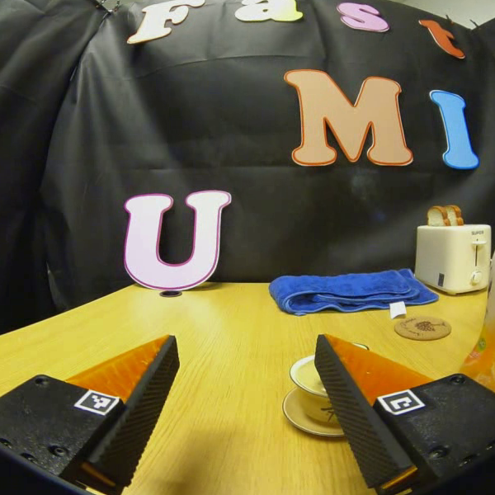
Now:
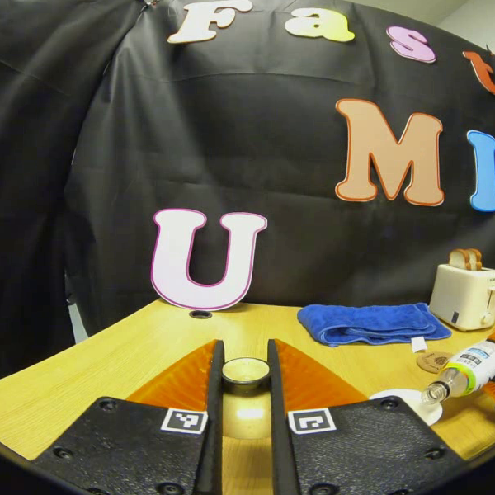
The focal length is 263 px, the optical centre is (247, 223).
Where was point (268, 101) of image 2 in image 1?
[221, 83]
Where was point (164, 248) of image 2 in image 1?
[135, 233]
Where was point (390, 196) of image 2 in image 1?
[352, 158]
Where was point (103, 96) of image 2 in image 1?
[71, 99]
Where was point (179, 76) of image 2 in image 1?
[140, 72]
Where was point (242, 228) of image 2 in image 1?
[207, 205]
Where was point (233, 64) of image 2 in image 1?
[187, 55]
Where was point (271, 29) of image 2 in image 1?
[222, 18]
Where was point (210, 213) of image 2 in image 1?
[176, 195]
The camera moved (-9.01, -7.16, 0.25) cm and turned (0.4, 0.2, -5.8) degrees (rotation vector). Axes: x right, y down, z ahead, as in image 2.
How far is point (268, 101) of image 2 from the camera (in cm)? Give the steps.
Same point in image 1: (221, 83)
Lens distortion: too large to triangulate
Depth by eye ≈ 66.6 cm
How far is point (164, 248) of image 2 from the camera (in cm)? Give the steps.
Same point in image 1: (135, 233)
Lens distortion: too large to triangulate
Depth by eye ≈ 67.2 cm
